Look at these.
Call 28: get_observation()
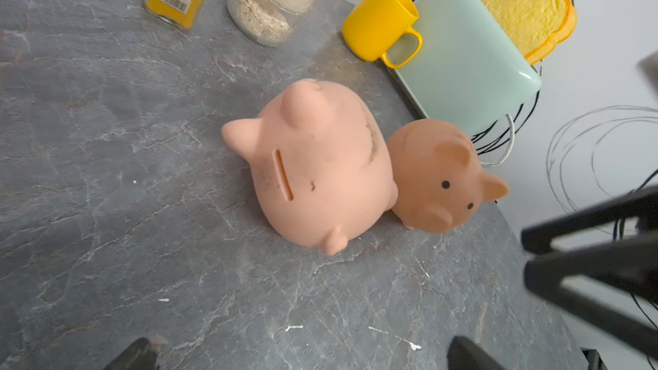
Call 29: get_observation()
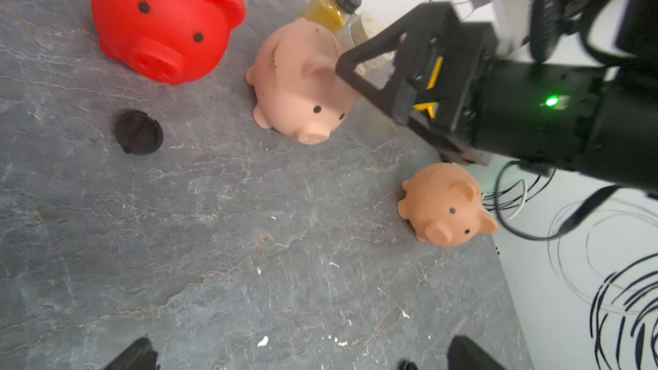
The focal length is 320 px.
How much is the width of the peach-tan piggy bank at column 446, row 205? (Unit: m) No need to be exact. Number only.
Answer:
0.10
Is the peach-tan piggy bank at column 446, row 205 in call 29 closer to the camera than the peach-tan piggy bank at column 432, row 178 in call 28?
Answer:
No.
